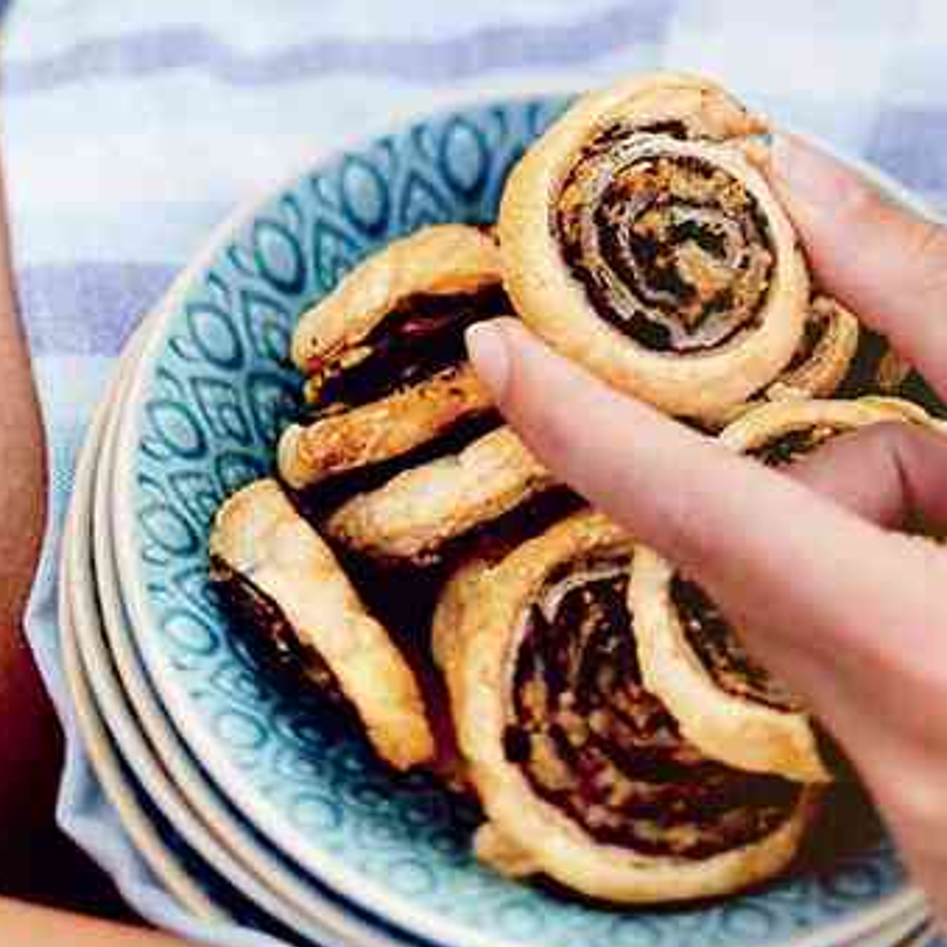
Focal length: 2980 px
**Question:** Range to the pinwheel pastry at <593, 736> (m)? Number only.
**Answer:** 0.519

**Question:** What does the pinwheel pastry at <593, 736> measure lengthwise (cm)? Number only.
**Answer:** 7.1

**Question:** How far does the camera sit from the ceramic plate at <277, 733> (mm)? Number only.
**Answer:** 510

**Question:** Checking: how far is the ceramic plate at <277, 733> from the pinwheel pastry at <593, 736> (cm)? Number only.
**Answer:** 5.4

